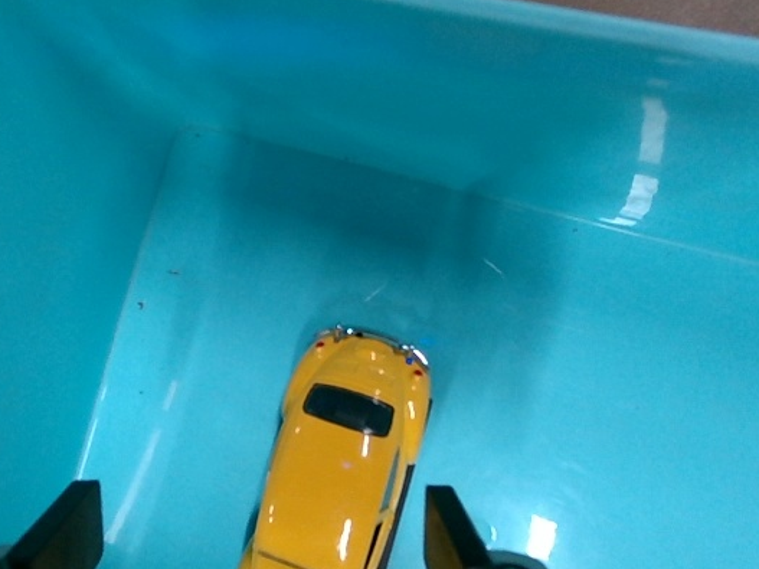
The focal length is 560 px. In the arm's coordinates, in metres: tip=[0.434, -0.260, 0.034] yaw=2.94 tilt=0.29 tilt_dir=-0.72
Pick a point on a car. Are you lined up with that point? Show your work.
Car: at (337, 509)
Spot straight below the gripper: (273, 491)
Offset right in the image ≈ 0.019 m
Offset up in the image ≈ -0.004 m
Image right, in the arm's axes = (cos(yaw), sin(yaw)) = (cos(2.94), sin(2.94)) = (-0.980, 0.200)
Image up, in the arm's axes = (-sin(yaw), cos(yaw)) = (-0.200, -0.980)
Move = offset right × image right + offset up × image up = 0.019 × (-0.980, 0.200) + (-0.004) × (-0.200, -0.980) = (-0.018, 0.008) m
Goal = tip + move = (0.434, -0.260) + (-0.018, 0.008) = (0.416, -0.252) m
Length of the move = √((-0.018)² + 0.008²) = 0.01970 m
Lined up (within 0.02 m)? 0.01970 < 0.02, so yes
